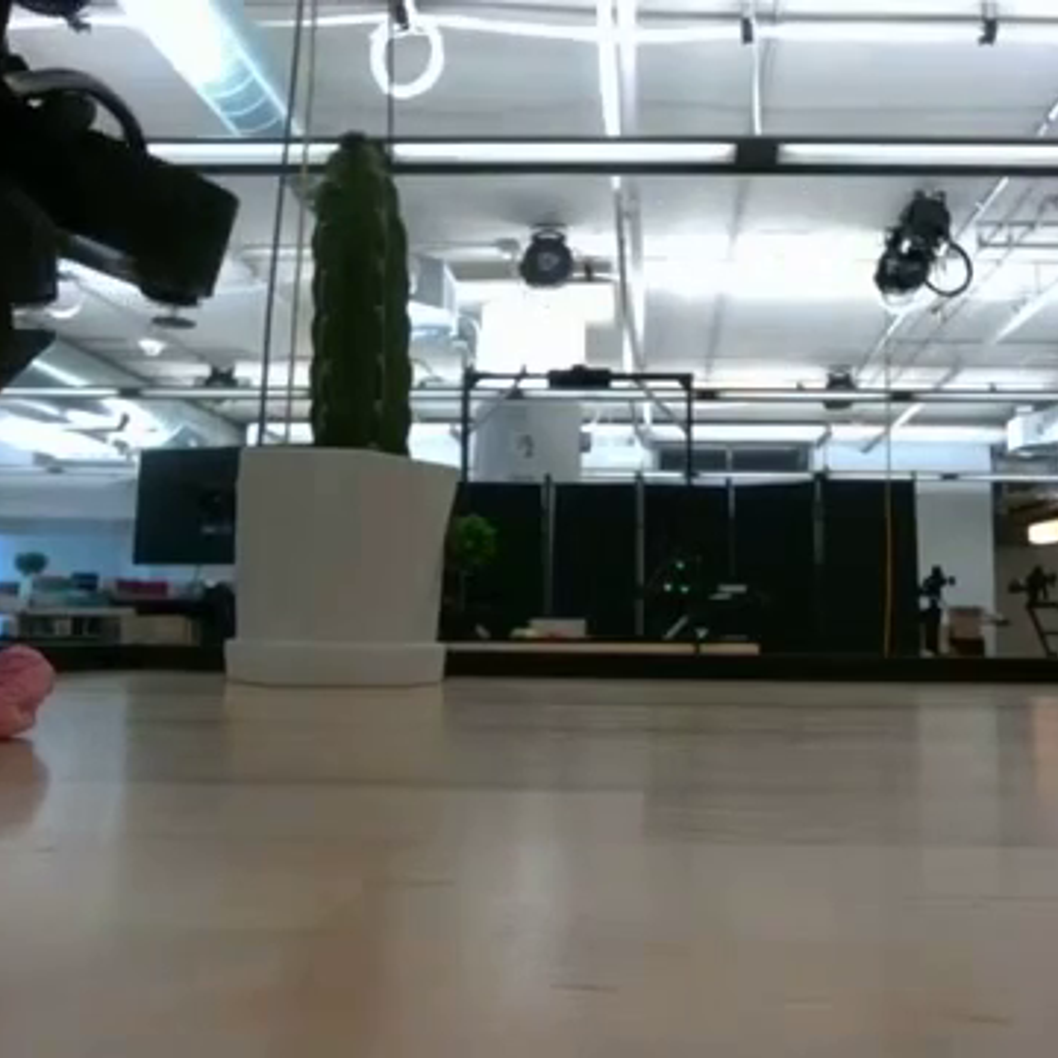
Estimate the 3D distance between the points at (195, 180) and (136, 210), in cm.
1.9
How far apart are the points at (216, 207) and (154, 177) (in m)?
0.02
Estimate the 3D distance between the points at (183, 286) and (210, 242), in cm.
2.8
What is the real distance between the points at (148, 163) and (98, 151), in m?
0.01
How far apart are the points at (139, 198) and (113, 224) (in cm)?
1.1
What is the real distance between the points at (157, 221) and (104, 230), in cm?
1.4
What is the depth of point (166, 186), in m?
0.27
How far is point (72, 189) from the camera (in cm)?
25.6
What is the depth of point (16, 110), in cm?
24.8
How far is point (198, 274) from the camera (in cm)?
27.9
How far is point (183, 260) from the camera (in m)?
0.28
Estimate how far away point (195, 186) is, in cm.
27.5
